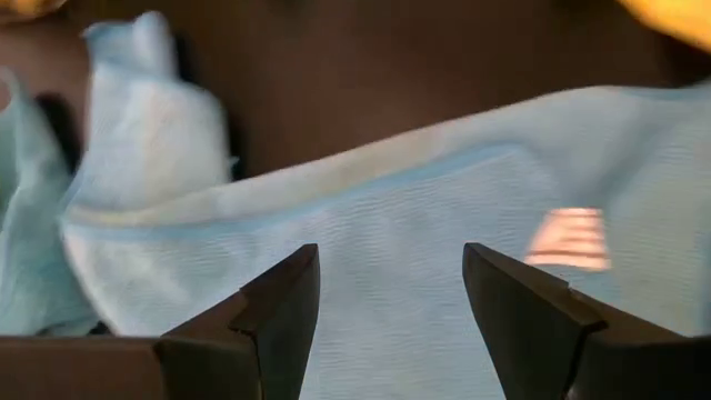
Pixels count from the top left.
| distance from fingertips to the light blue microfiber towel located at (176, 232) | 0.10 meters |
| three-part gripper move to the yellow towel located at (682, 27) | 0.11 meters to the right; 0.07 meters up; 0.05 meters forward |
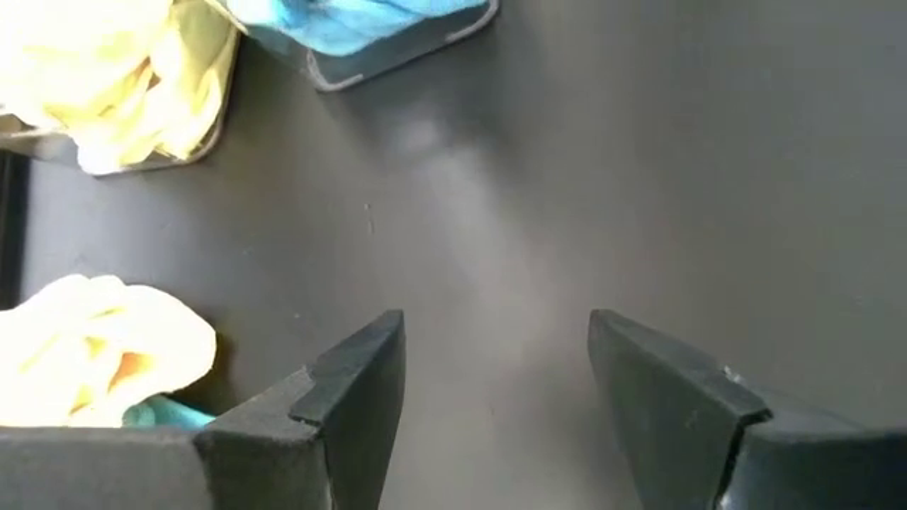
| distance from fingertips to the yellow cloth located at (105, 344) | 0.28 meters |
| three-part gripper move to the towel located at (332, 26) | 0.09 meters to the left; 0.09 meters up; 0.21 meters forward |
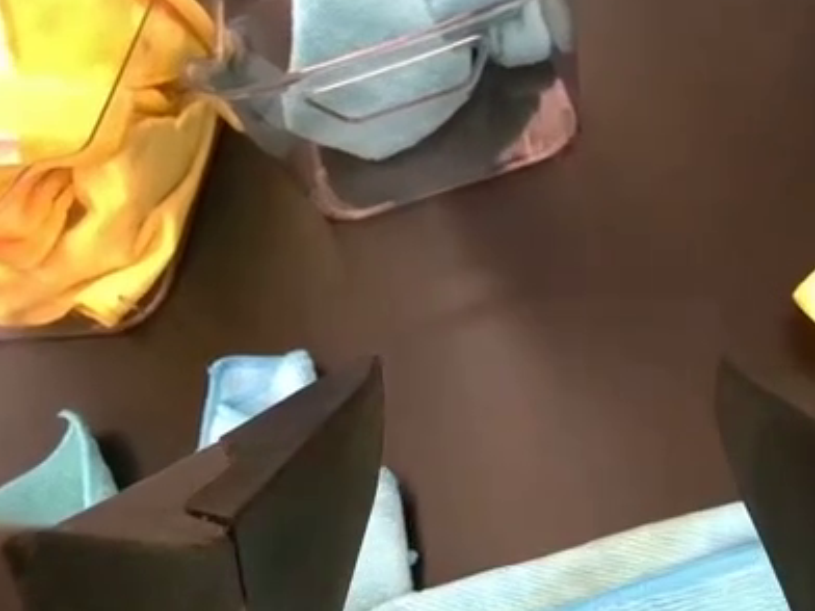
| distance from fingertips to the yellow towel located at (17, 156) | 0.28 meters |
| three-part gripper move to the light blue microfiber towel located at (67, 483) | 0.20 meters to the left; 0.13 meters down; 0.15 meters forward |
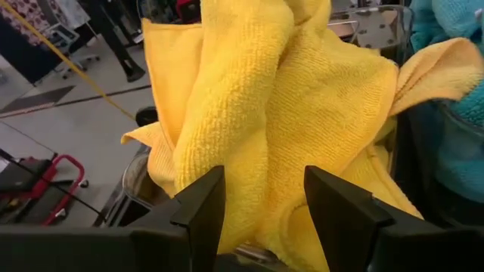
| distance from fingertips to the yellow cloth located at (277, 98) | 0.06 meters |
